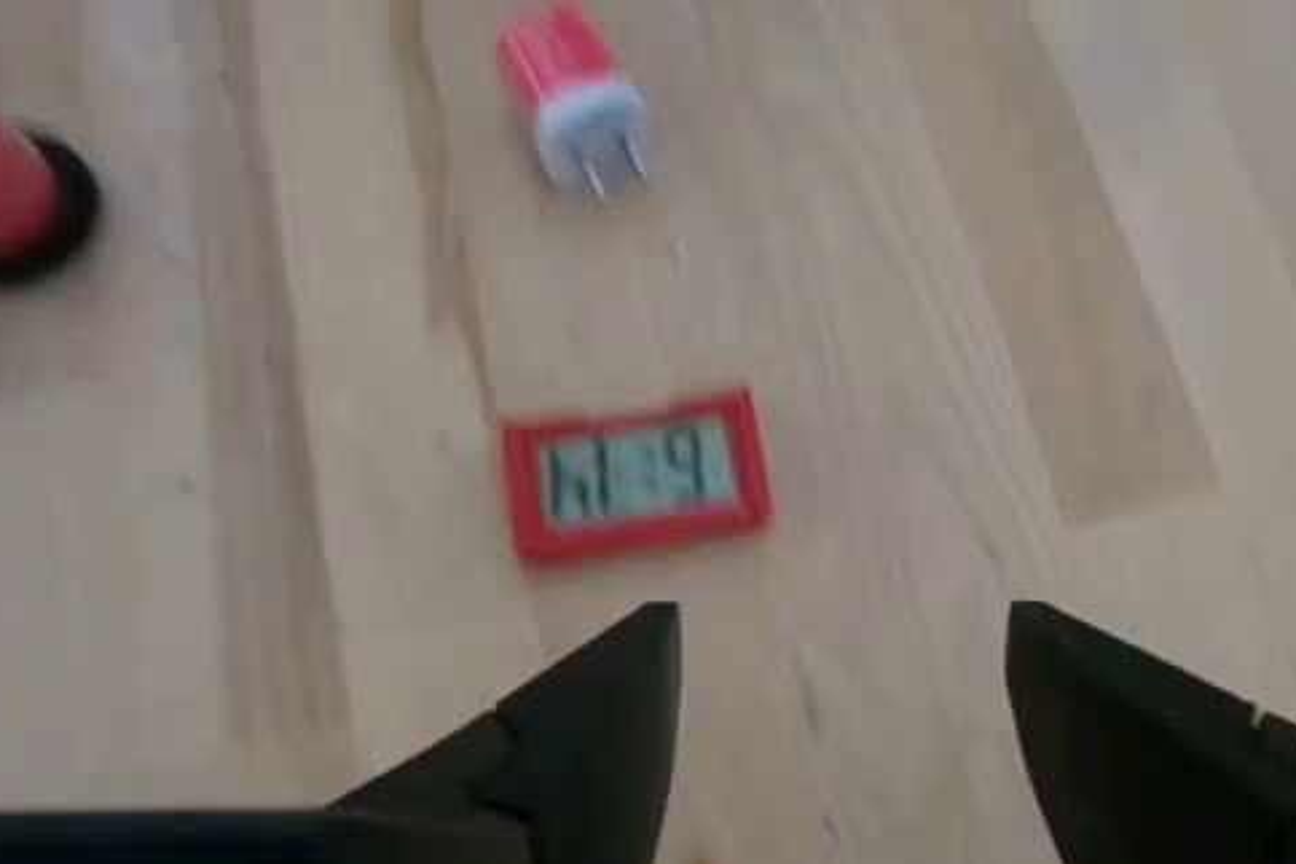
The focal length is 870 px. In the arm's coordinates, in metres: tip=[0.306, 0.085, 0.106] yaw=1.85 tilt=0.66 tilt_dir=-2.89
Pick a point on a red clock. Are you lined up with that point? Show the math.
Red clock: at (634, 476)
Where the gripper would land if lowered vertically: (790, 693)
Gap right in the picture ≈ -0.039 m
Gap up in the picture ≈ 0.051 m
Picture right, in the arm's axes = (cos(yaw), sin(yaw)) = (cos(1.85), sin(1.85)) = (-0.276, 0.961)
Picture up, in the arm's axes = (-sin(yaw), cos(yaw)) = (-0.961, -0.276)
Move = gap right * picture right + gap up * picture up = -0.039 * (-0.276, 0.961) + 0.051 * (-0.961, -0.276) = (-0.038, -0.052) m
Target = tip + move = (0.306, 0.085) + (-0.038, -0.052) = (0.268, 0.033) m
Length of the move = sqrt((-0.038)^2 + (-0.052)^2) = 0.064 m
Lined up (within 0.02 m)? 0.064 >= 0.02, so no
